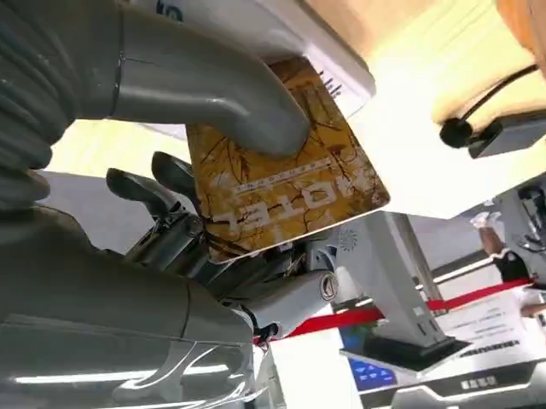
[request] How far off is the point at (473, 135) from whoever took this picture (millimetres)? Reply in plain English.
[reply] The point at (473, 135) lies at roughly 343mm from the camera.
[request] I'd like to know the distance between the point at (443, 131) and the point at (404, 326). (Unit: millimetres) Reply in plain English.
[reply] The direct distance between the point at (443, 131) and the point at (404, 326) works out to 1156mm.
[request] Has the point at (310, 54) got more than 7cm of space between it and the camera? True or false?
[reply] true
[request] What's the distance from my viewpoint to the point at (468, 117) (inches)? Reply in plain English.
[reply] Seen from the camera, the point at (468, 117) lies at a depth of 12.3in.
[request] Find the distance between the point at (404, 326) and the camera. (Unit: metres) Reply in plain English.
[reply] Measured from the camera, the point at (404, 326) is 1.291m away.
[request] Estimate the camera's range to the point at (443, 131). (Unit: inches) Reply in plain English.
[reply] Measured from the camera, the point at (443, 131) is 12.0in away.
